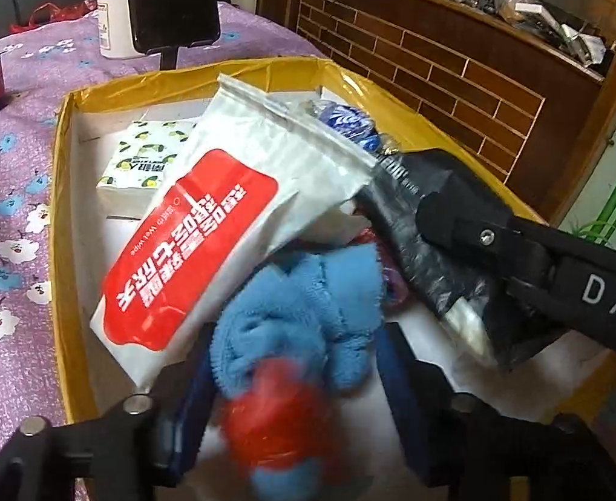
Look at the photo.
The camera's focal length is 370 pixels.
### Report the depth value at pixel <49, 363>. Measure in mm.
about 128 millimeters

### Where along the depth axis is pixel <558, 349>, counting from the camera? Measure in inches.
about 6.6 inches

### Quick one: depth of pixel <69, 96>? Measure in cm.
about 20.6 centimeters

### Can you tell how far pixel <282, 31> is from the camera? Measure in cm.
about 43.7 centimeters

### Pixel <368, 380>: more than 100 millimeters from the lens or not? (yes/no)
yes

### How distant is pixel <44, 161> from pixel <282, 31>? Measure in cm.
about 35.6 centimeters

